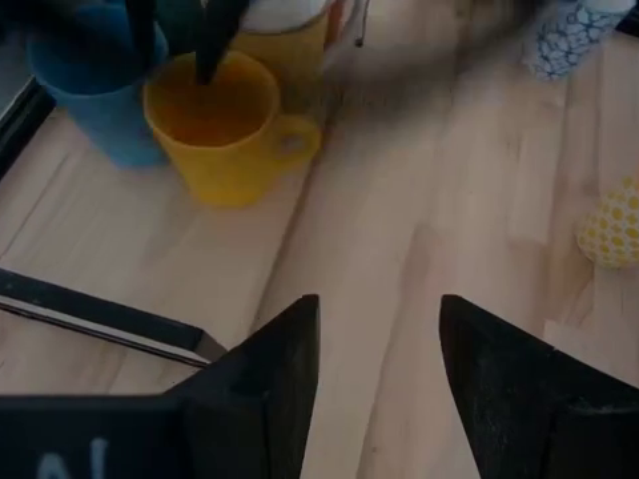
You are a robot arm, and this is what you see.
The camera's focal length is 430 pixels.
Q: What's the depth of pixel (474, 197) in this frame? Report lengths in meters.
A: 0.442 meters
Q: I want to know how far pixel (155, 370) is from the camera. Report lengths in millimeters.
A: 357 millimeters
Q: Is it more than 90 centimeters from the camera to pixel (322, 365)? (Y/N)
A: N
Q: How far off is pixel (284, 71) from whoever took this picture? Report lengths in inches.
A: 12.8 inches
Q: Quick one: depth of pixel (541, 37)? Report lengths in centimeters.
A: 47.2 centimeters
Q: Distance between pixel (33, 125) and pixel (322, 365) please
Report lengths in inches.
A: 14.3 inches
